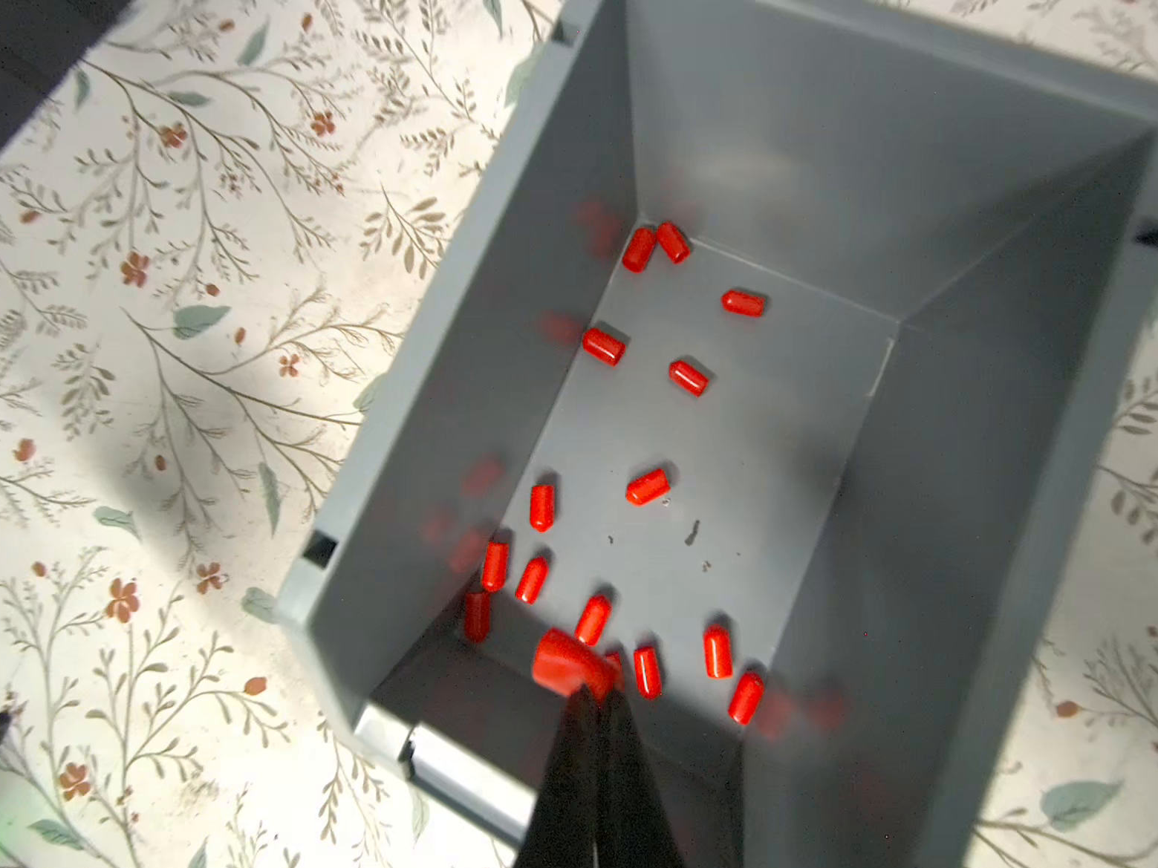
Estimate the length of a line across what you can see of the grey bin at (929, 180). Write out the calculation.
Physical span ≈ 15.1 cm
Opposite edges: (415, 321), (1068, 541)
Span in pixels = √((1068 − 415)² + (541 − 321)²) = 689 px
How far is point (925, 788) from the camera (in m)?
0.100
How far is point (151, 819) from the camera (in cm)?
22.5
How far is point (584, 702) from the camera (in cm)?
9.0
